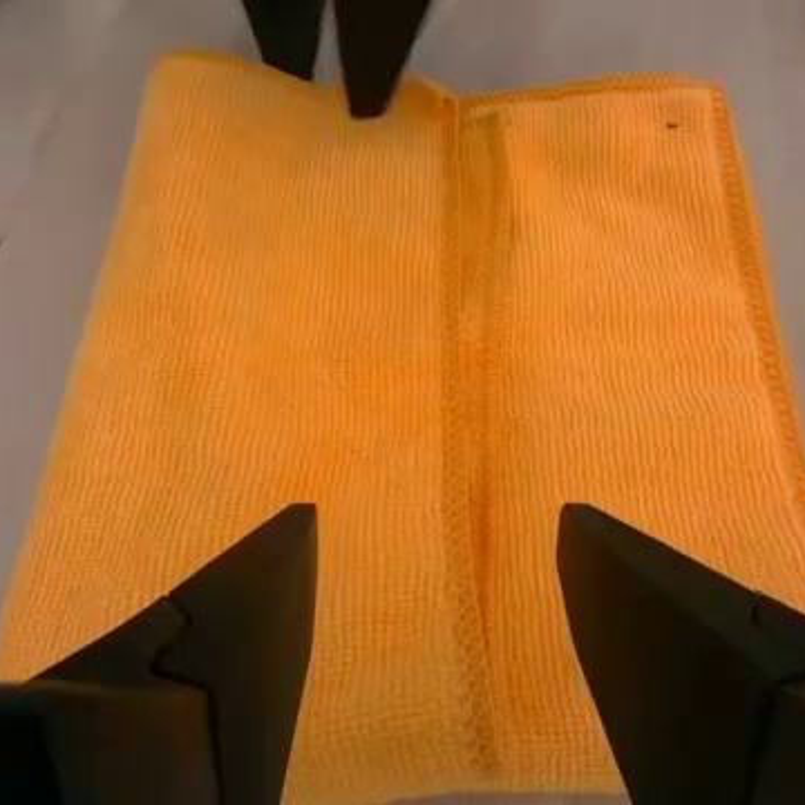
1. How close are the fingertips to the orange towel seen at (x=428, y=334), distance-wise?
Something like 0.097 meters.
